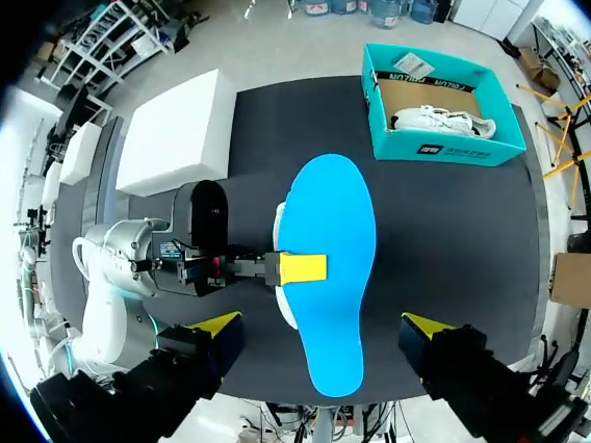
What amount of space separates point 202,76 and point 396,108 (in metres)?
0.565

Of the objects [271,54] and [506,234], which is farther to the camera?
[271,54]

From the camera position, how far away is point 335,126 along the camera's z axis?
543 millimetres

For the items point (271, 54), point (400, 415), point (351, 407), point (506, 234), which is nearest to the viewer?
point (506, 234)

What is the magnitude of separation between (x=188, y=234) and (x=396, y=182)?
1.577 ft

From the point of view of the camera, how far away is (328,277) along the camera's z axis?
185mm

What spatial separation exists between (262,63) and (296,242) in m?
1.996

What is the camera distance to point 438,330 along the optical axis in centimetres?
6.8

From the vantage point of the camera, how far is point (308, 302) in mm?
188

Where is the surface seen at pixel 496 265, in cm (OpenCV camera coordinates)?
(56.0, 11.5, 40.9)

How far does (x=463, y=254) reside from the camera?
17.29 inches

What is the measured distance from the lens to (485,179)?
0.442m

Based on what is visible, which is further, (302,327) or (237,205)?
(237,205)

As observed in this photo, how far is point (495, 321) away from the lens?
1.265 ft

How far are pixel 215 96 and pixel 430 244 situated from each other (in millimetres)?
669

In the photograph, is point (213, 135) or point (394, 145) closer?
point (394, 145)

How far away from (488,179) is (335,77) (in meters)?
0.552

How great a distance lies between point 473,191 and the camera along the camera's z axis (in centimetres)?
44.8

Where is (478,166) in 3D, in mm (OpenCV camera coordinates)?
(512, -171, 450)

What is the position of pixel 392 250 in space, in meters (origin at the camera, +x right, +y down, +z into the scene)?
(0.231, 0.067, 0.481)

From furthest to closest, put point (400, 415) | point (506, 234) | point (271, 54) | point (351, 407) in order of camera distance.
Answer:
point (271, 54) → point (400, 415) → point (351, 407) → point (506, 234)

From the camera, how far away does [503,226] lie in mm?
416

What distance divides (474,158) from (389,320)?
48.5cm
